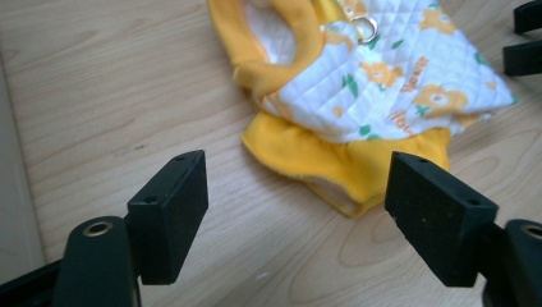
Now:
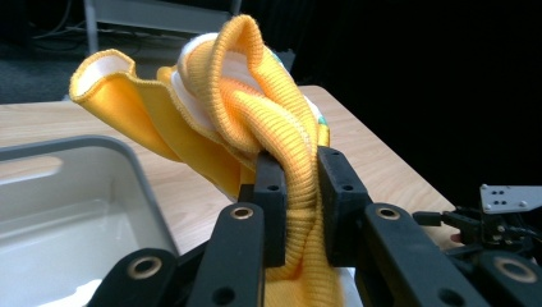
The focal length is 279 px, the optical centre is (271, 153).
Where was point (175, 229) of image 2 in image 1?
[74, 51]
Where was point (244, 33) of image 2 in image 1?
moved
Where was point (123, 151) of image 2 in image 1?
out of view
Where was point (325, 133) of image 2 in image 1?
moved
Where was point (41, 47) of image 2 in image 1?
out of view
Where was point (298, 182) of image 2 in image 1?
moved
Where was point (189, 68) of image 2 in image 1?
moved
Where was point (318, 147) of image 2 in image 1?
moved
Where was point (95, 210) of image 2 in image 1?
out of view
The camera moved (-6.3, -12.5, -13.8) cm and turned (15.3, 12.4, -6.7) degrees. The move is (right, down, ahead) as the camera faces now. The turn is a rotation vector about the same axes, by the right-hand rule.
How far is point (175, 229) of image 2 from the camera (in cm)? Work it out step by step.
In image 1: (74, 51)
Lens distortion: small
Corrected for the turn = (74, 51) rotated by (-15.3, -12.4, 6.7) degrees = (-1, 90)
Parallax in x = -1 - 175 = -176 px
Pixels from centre = -1 - 271 = -272 px
Depth = (focal length * move right - pixels from centre * move ahead) / parallax = (279 * (-6.3) - (-272) * (-13.8)) / (-176) = (-1757.7 - 3753.6) / (-176) = -5511.3 / (-176) = 31.3 cm
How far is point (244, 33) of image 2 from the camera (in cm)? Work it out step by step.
In image 1: it moved, so can't triangulate
Estimated depth ~ 9.6 cm
